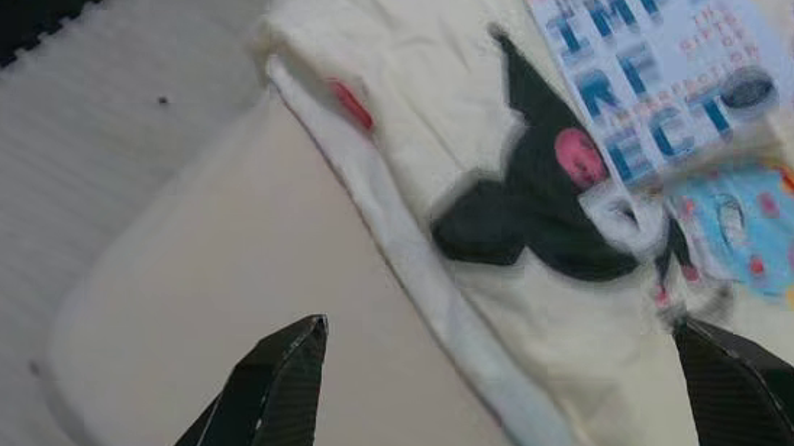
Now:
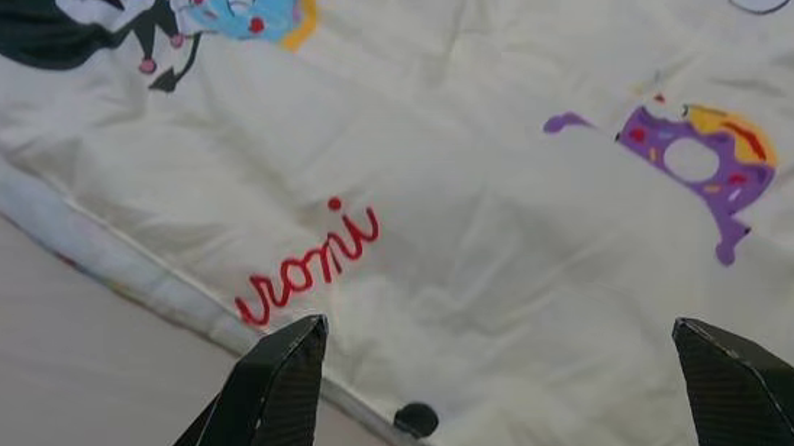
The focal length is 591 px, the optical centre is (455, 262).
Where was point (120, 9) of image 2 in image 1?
[637, 225]
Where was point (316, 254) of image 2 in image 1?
out of view
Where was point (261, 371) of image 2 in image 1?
on the gripper
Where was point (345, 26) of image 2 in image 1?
out of view
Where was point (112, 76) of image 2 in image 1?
[637, 306]
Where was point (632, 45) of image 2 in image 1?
out of view
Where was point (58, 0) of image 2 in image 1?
[585, 205]
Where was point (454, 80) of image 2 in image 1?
out of view
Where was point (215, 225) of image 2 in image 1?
out of view
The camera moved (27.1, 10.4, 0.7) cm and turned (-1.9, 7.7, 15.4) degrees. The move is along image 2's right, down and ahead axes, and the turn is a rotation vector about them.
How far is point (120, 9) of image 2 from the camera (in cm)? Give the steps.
Same point in image 1: (637, 225)
Lens distortion: small
Without the rotation = (637, 225) rotated by (1.9, -7.7, -15.4) degrees = (536, 171)
Parallax in x = 536 - 120 = 416 px
Pixels from centre = 536 - 455 = 81 px
Depth = (focal length * move right - pixels from centre * move ahead) / parallax = (591 * 27.1 - 81 * 0.7) / 416 = (16016.1 - 56.7) / 416 = 15959.4 / 416 = 38.4 cm
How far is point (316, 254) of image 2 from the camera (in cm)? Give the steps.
Same point in image 1: out of view, so can't triangulate
Estimated depth ≈ 31.3 cm
